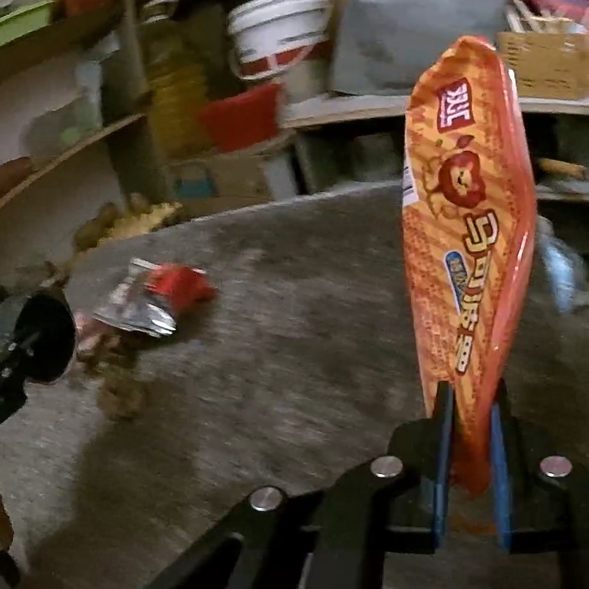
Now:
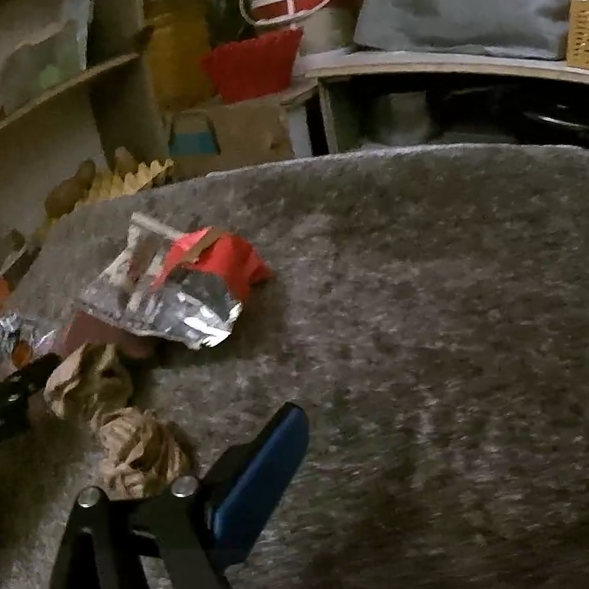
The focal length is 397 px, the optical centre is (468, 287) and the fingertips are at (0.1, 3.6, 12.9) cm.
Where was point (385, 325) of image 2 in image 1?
[264, 321]
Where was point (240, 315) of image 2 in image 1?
[180, 317]
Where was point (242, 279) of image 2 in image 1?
[187, 296]
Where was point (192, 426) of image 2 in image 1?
[151, 381]
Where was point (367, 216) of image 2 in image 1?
[284, 249]
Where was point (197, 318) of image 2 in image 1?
[159, 319]
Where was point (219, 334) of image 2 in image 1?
[171, 329]
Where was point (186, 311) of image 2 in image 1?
[153, 316]
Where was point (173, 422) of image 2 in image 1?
[143, 379]
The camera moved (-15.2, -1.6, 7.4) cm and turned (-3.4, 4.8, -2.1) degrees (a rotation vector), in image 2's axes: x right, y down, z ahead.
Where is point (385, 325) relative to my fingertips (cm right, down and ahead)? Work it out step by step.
Same point in image 1: (264, 321)
Lens distortion: too large to triangulate
Depth by eye ~ 21.5 cm
Right of the camera = (x - centre x) * depth / focal length = (385 - 468) * 21.5 / 397 = -4.5 cm
Down from the camera = (y - centre y) * depth / focal length = (325 - 287) * 21.5 / 397 = 2.1 cm
From the fingertips = (right, down, depth) - fingertips = (-4.5, 2.1, 21.5) - (0.1, 3.6, 12.9) = (-4.6, -1.5, 8.6) cm
Between the fingers? no
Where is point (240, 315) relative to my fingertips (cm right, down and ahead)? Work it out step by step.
Same point in image 1: (180, 317)
Lens distortion: too large to triangulate
Depth by eye ~ 21.9 cm
Right of the camera ~ -14.3 cm
Down from the camera ~ 1.7 cm
From the fingertips = (right, down, depth) - fingertips = (-14.3, 1.7, 21.9) - (0.1, 3.6, 12.9) = (-14.4, -1.9, 9.0) cm
Between the fingers? no
